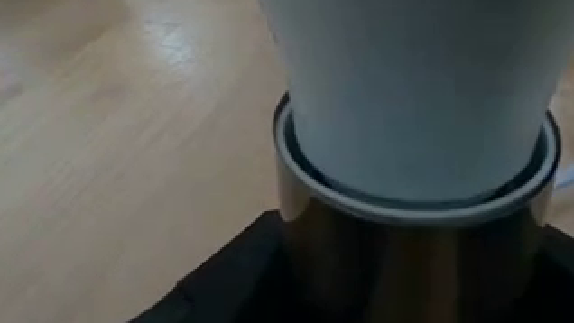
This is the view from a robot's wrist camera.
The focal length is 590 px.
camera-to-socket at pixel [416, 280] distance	7.1 cm
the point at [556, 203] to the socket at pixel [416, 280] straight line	12.5 cm
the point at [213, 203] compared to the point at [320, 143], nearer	the point at [320, 143]
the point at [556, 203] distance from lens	17.5 cm
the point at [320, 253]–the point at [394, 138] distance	2.2 cm
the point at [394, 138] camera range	6.2 cm
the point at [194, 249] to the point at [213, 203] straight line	2.0 cm
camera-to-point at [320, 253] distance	7.6 cm
